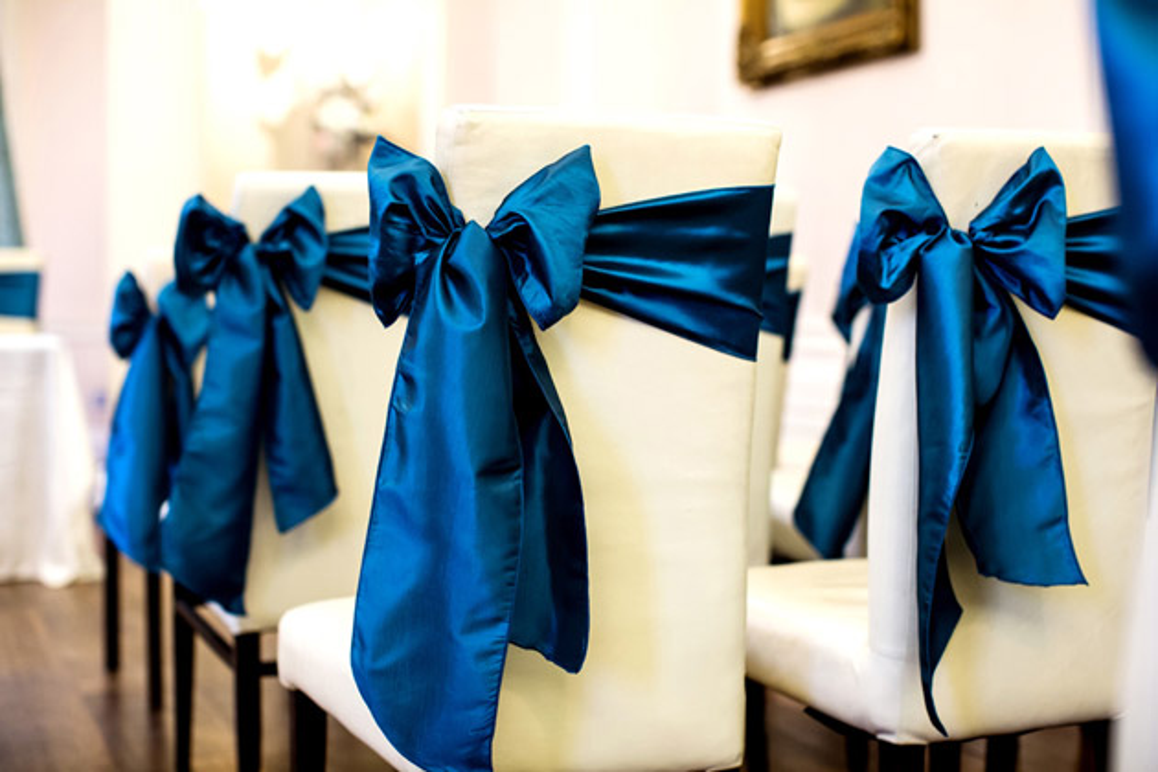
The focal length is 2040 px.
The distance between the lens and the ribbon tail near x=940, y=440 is 192 cm.
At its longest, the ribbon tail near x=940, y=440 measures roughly 46 cm.
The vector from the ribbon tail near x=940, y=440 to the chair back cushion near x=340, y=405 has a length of 82 cm.
